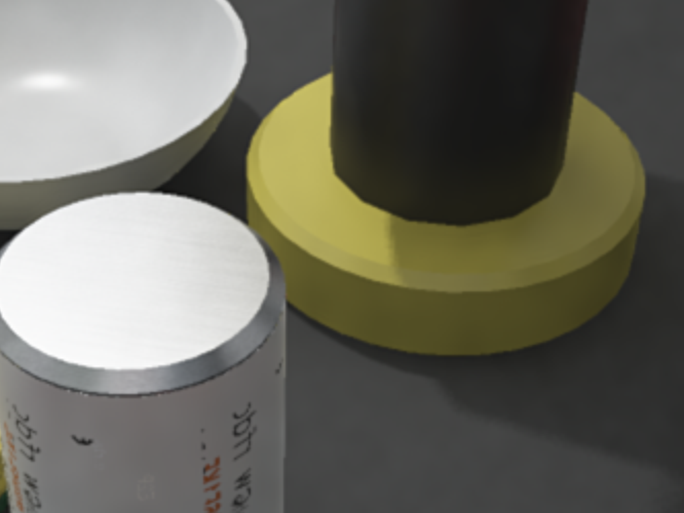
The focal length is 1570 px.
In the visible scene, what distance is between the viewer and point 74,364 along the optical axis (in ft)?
1.15

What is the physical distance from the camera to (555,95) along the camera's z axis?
50.3 cm

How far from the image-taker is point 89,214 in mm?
394

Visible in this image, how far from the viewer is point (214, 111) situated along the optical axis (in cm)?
53.8

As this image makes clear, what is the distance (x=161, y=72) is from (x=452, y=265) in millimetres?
173

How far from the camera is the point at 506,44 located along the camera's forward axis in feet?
1.56

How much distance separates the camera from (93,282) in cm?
37.4

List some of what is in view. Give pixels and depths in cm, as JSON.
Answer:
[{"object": "can", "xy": [140, 423], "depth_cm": 35.7}]

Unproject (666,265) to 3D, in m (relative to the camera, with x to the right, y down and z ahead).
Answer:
(0.114, 0.003, 0.561)

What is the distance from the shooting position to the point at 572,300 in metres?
0.52

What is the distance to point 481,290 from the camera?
1.636ft

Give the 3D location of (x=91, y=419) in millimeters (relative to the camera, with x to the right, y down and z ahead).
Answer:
(-57, 37, 356)
